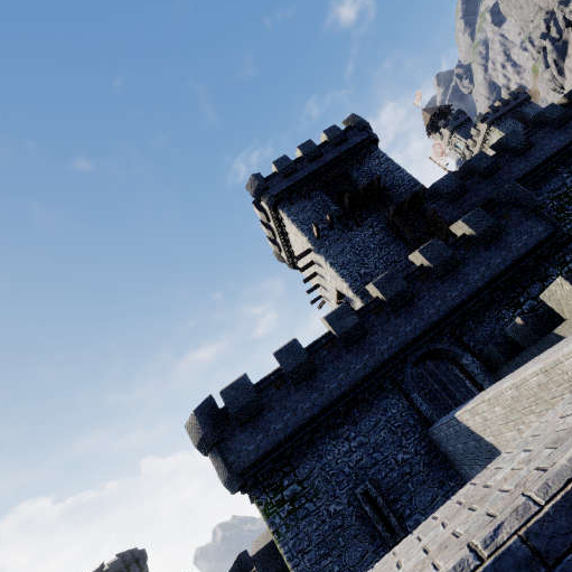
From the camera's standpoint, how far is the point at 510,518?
119cm

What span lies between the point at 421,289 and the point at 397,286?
1.32m

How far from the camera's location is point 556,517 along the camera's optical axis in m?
1.13

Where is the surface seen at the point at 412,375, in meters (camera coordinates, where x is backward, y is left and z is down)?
(-33.25, -12.24, 8.55)

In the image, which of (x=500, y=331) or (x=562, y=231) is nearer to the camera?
(x=500, y=331)

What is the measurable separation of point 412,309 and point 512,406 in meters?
10.9

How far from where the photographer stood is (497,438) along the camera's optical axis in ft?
26.5

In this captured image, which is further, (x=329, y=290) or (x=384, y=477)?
(x=329, y=290)

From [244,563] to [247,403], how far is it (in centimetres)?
998

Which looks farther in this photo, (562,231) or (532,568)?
(562,231)

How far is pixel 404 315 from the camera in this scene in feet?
56.3

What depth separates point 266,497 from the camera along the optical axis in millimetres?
15292

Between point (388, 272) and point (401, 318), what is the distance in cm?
241

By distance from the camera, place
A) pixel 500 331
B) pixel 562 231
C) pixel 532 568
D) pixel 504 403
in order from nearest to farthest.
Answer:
pixel 532 568 → pixel 504 403 → pixel 500 331 → pixel 562 231

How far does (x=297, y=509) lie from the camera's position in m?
14.8

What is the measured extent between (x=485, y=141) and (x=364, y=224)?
56.6m

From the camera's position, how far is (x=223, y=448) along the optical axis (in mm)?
16119

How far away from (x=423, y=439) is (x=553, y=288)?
867 centimetres

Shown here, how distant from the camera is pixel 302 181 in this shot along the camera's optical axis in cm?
2851

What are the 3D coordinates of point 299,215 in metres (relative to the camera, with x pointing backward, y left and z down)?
(-27.56, -1.18, -5.42)

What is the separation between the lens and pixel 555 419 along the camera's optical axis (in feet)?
5.97

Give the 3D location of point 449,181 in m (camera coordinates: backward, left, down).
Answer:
(-22.88, -10.87, -6.88)

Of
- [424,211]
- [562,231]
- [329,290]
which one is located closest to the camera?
[562,231]
